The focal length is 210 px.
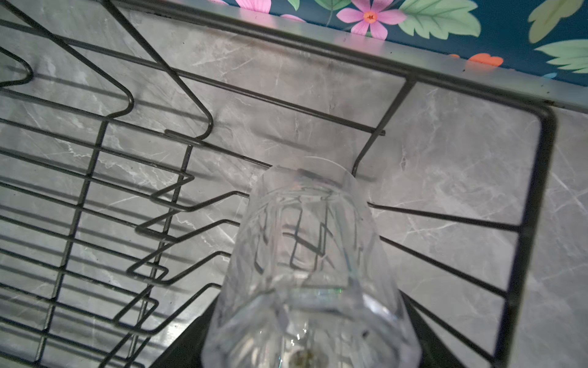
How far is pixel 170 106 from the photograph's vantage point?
0.641ft

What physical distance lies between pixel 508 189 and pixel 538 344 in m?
0.139

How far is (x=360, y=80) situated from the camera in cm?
20.5

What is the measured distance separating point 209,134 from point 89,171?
0.113 metres

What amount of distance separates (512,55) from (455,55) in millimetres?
50

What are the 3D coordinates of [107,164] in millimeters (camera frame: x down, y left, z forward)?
(-11, 186, 191)

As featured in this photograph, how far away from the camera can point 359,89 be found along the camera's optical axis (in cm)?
20.4

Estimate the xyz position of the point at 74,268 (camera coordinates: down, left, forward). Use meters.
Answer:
(0.077, 0.211, 0.186)

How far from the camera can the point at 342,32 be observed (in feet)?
0.719

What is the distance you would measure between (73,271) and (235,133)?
18.7 centimetres

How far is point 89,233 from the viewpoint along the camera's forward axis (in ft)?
0.615

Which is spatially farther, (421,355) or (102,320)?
(102,320)

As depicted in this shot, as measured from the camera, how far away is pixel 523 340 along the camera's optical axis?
7.58 inches

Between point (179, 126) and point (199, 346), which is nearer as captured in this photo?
point (199, 346)

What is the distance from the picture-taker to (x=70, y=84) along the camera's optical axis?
0.196 meters

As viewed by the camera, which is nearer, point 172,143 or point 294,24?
point 172,143

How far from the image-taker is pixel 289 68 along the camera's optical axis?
0.204 meters

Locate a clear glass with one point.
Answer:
[305, 254]
